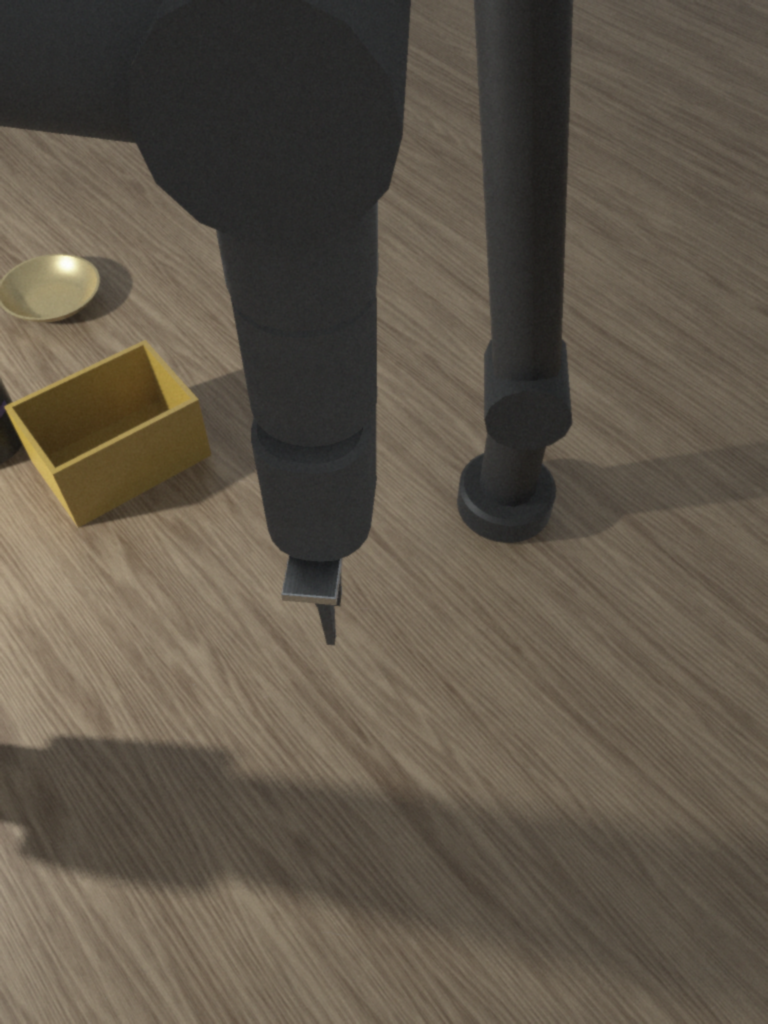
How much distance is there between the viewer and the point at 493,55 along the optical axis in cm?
47.1

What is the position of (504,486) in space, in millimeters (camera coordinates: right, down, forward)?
(105, -22, 763)

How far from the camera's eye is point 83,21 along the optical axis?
196 millimetres

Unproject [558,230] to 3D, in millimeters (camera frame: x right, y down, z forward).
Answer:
(112, -181, 562)

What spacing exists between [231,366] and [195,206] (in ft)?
2.406

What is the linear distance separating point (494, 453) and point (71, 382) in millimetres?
400

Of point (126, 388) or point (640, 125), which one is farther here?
point (640, 125)

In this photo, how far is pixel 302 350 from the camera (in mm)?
271

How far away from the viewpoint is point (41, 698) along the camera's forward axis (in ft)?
2.332

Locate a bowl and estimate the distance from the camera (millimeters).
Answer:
(49,287), 1005 millimeters

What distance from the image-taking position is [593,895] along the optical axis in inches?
24.59

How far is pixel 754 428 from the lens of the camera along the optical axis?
888 millimetres

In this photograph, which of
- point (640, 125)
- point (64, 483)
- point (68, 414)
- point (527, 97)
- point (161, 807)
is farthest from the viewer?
point (640, 125)

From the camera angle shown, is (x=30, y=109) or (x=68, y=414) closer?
(x=30, y=109)

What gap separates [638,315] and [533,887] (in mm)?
636

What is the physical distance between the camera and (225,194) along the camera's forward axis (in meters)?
0.214

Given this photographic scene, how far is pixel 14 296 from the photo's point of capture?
38.78 inches

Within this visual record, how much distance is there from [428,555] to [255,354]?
0.529 meters
